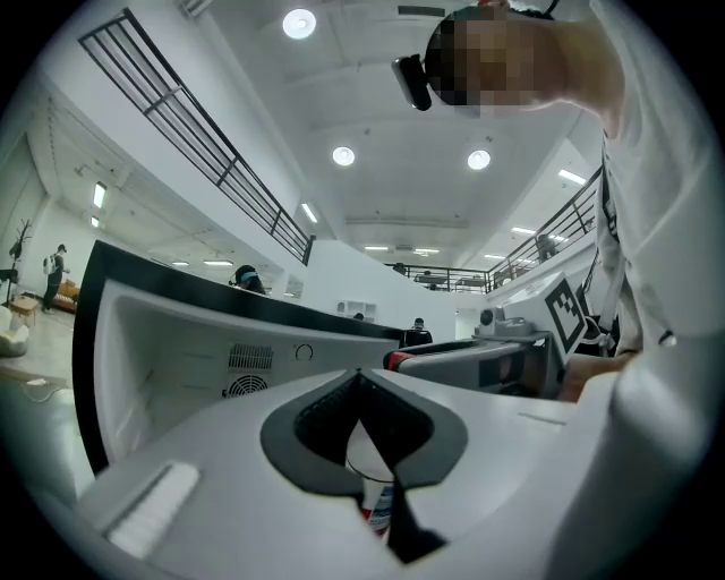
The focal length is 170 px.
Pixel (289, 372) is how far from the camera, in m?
Around 0.35 m.
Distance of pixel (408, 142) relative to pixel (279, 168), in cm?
Around 336 cm.
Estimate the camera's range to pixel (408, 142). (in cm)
Around 359 cm.
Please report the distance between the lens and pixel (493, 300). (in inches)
Around 178 in.
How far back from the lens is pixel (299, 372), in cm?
Around 36 cm.
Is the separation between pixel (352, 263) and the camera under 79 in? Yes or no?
No.
